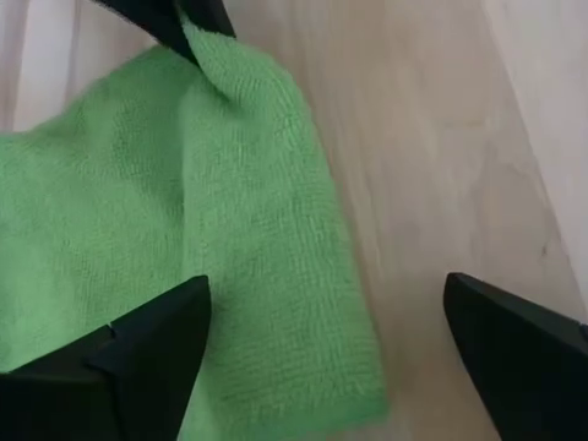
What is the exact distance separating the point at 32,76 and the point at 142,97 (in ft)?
0.341

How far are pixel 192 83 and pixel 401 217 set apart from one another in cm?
9.9

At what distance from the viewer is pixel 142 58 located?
0.176 metres

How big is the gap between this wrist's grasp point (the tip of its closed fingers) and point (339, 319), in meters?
0.010

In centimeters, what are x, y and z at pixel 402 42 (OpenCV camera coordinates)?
(3.7, -6.1, 13.7)

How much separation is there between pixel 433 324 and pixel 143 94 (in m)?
0.145

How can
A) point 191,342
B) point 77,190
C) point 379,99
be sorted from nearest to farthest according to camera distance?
1. point 191,342
2. point 379,99
3. point 77,190

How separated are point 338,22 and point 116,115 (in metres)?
0.101

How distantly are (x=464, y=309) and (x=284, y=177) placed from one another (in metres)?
0.064

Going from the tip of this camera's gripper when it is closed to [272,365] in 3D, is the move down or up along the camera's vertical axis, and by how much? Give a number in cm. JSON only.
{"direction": "down", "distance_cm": 2.3}

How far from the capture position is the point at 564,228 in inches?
4.12

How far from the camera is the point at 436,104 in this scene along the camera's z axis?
0.126 metres

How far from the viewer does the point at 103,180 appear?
0.167m

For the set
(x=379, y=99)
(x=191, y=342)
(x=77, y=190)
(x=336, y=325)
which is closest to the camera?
(x=191, y=342)

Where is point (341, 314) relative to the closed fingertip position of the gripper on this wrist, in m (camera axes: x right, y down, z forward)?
(0.004, 0.007, 0.004)

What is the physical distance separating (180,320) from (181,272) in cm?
6.3

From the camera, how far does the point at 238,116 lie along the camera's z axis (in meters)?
0.139

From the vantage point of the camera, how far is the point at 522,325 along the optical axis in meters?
0.076

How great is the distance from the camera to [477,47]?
0.126 meters

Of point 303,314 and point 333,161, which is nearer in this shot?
point 303,314

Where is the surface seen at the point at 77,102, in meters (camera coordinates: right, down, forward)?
(-0.103, -0.056, 0.186)

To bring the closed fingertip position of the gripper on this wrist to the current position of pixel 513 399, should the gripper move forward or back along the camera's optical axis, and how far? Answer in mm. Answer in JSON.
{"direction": "back", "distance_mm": 30}

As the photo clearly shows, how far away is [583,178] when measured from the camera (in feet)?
0.347

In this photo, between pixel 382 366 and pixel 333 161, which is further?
pixel 333 161

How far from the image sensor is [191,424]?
4.75 inches

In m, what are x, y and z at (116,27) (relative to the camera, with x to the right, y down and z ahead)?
(-0.091, -0.100, 0.203)
